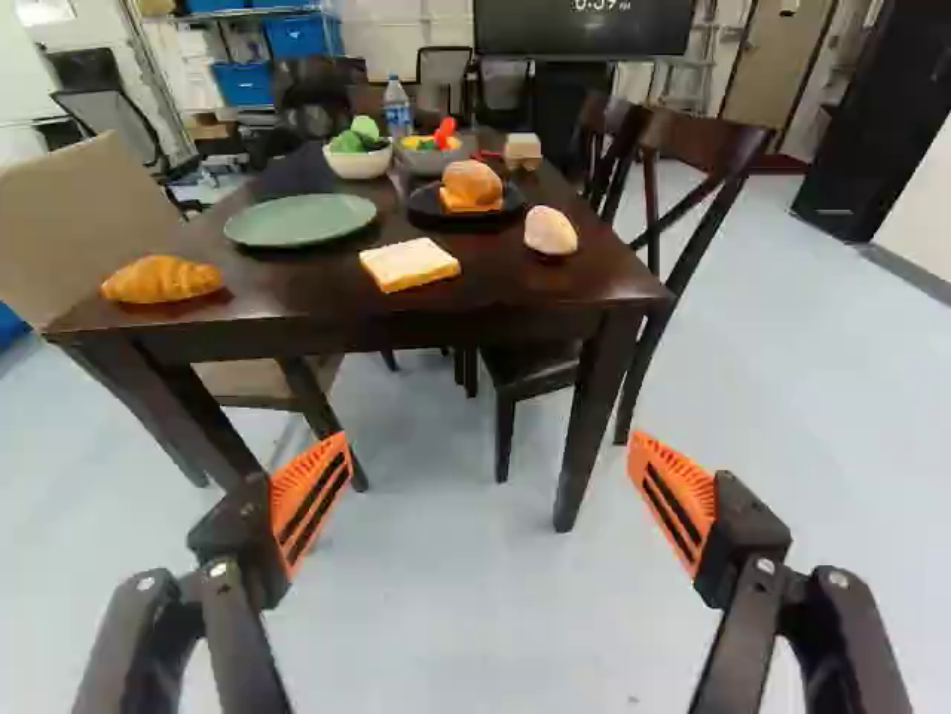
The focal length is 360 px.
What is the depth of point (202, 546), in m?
0.102
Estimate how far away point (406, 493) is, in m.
1.005
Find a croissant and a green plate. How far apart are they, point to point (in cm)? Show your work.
Croissant: at (165, 281), depth: about 43.5 cm
Green plate: at (300, 222), depth: about 65.1 cm
Gap in the image plane: about 17.3 cm
Depth gap = 65.1 - 43.5 = 21.6 cm
Total distance = sqrt(gap in the image plane^2 + depth gap^2) = sqrt(17.3^2 + 21.6^2) = 27.7 cm
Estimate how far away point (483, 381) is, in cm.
134.9
